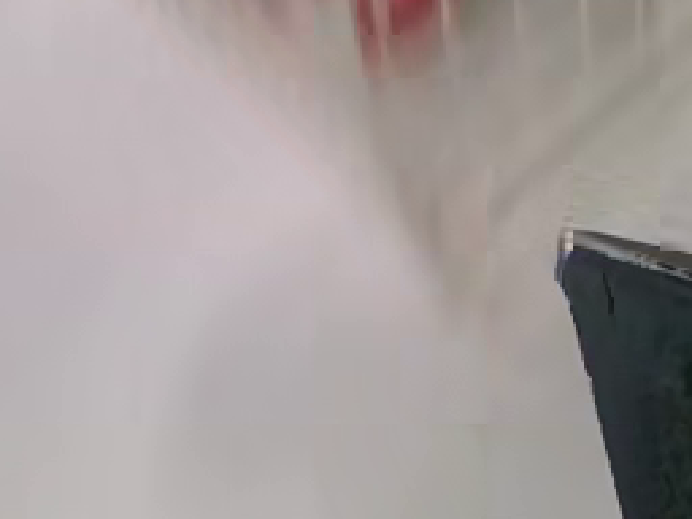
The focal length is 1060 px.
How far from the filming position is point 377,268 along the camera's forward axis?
22.4 centimetres

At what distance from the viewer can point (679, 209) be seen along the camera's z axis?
8.19 inches

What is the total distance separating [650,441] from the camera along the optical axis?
9.2 centimetres

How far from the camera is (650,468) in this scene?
92 millimetres

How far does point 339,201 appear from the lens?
9.24 inches

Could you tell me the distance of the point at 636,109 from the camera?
219mm

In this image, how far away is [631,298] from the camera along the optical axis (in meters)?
0.095

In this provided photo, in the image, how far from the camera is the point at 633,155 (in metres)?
0.216
